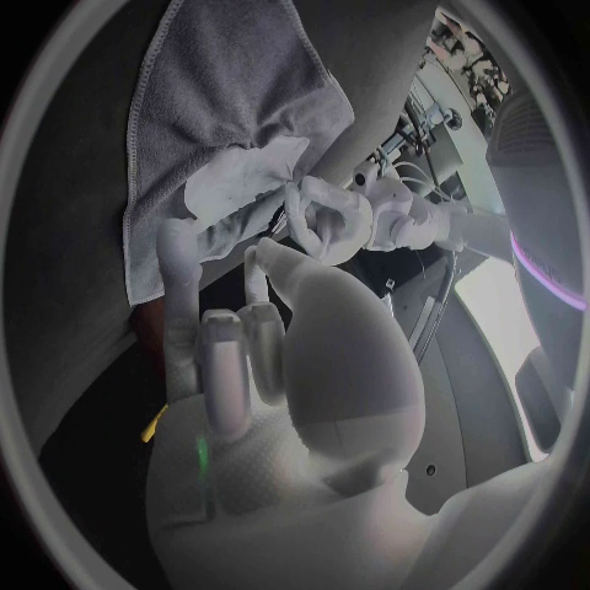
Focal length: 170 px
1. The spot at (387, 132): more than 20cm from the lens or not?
Yes
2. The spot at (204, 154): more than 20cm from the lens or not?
No
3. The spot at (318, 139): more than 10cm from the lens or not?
Yes
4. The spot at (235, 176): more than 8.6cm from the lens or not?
Yes
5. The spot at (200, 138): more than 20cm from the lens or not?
No
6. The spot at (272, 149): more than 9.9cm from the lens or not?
Yes
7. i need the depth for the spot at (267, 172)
About 21.1cm
